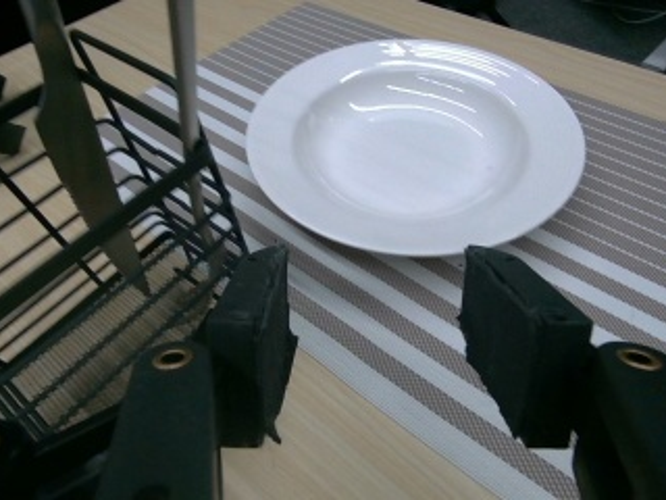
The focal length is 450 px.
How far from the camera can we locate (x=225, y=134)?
1.143 ft

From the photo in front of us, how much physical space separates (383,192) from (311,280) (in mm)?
76

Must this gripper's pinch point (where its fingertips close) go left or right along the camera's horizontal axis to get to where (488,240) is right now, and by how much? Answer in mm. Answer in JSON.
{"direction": "right", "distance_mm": 69}

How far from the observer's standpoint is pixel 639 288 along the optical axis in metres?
0.248

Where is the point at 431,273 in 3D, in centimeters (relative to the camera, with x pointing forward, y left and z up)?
(26.2, -5.7, -1.4)

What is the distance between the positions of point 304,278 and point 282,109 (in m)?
0.124

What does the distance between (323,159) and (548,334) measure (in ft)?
0.836

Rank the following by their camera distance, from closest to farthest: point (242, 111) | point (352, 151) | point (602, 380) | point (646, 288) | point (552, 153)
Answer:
point (602, 380), point (646, 288), point (552, 153), point (352, 151), point (242, 111)

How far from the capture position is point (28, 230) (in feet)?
0.977

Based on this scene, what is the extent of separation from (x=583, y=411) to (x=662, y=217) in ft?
0.881

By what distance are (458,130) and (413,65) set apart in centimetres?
6.4

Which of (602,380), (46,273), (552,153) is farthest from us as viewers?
(552,153)

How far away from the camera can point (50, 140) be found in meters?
0.171

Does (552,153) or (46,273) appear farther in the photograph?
(552,153)

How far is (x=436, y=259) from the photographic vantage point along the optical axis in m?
0.268

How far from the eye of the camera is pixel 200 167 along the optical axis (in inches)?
5.36

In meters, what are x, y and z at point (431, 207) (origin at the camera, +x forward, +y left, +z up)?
(0.281, -0.061, 0.027)

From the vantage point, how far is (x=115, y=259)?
0.209m

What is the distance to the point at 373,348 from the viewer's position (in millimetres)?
236

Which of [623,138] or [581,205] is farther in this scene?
[623,138]

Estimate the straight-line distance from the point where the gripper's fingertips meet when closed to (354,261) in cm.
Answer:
15.8

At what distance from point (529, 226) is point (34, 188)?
33.0 cm

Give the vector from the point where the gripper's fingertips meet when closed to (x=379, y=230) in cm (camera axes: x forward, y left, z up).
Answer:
(13.4, -1.6, 1.7)

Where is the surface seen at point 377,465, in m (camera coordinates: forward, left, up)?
(0.203, -0.020, -0.097)

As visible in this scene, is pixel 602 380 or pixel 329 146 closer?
pixel 602 380

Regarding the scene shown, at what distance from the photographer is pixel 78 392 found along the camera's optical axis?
8.98 inches

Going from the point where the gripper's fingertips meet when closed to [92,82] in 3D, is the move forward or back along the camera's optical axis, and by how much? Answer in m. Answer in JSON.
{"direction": "forward", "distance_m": 0.056}
